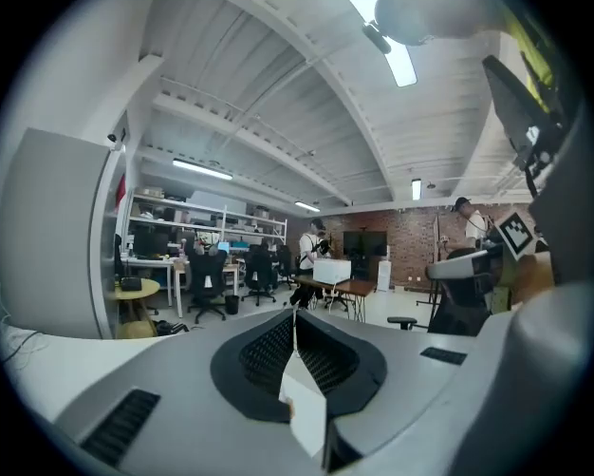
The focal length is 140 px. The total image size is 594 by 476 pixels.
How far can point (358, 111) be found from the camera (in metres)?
1.242

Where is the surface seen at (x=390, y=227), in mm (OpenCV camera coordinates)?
(2881, -317, 3963)

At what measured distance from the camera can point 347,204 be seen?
476.8cm

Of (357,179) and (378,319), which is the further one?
(357,179)

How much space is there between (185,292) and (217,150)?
112.67 inches

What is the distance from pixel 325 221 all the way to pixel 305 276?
3761mm

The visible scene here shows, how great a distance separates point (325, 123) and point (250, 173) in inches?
89.47

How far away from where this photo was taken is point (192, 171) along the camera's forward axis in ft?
9.411

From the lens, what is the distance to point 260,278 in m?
2.619

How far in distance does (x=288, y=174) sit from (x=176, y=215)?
273.2 cm

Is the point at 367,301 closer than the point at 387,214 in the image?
Yes

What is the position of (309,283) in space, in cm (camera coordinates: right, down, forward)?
(15.4, 54.9, 167.5)

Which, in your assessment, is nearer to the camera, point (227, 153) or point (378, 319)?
point (378, 319)

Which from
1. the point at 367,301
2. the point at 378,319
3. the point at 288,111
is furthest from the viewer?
the point at 367,301

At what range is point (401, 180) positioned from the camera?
2.926m

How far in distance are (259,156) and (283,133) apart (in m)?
0.847

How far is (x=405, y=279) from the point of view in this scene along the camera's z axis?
11.627ft

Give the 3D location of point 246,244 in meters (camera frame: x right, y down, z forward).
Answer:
(-1.290, 0.171, 3.530)

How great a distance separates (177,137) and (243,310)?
3299 mm

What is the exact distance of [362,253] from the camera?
3.966 metres

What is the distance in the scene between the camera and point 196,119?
51.98 inches

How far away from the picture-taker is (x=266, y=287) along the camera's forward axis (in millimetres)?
2748

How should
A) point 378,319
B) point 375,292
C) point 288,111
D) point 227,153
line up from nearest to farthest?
point 288,111 → point 378,319 → point 227,153 → point 375,292
